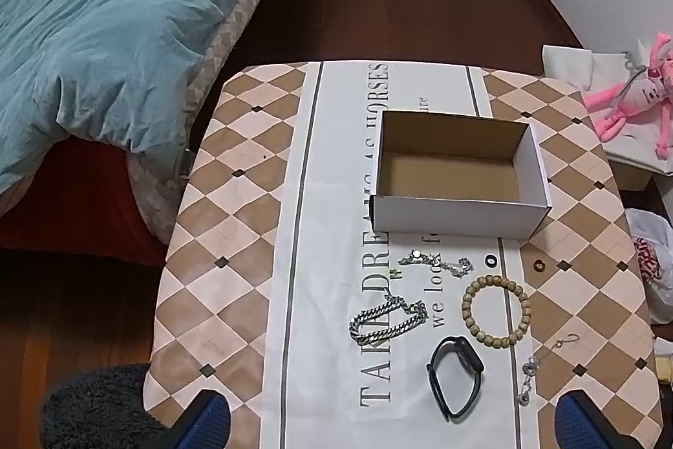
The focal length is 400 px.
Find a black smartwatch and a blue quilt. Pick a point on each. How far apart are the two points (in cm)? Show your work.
Black smartwatch: pixel (459, 344), depth: about 36.4 cm
Blue quilt: pixel (94, 28), depth: about 36.0 cm
Difference in the image plane: about 64.0 cm
Depth difference = 36.4 - 36.0 = 0.4 cm
Distance = sqrt(difference in the image plane^2 + depth difference^2) = sqrt(64.0^2 + 0.4^2) = 64.0 cm
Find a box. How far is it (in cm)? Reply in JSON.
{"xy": [445, 175], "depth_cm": 46.1}
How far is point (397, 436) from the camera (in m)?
0.347
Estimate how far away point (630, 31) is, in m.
0.883
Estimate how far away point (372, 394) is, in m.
0.362
